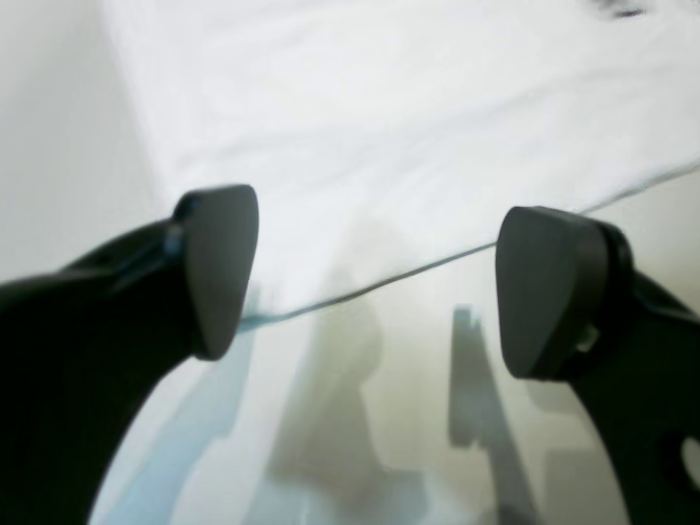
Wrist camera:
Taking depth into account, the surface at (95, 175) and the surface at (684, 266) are 26.1 cm apart.
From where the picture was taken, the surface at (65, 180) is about 19.0 cm away.
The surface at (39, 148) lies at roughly 19.7 cm from the camera.
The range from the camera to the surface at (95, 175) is 19.0 cm.
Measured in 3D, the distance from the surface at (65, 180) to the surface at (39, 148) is 2.4 cm.
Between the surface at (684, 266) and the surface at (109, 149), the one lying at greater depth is the surface at (109, 149).
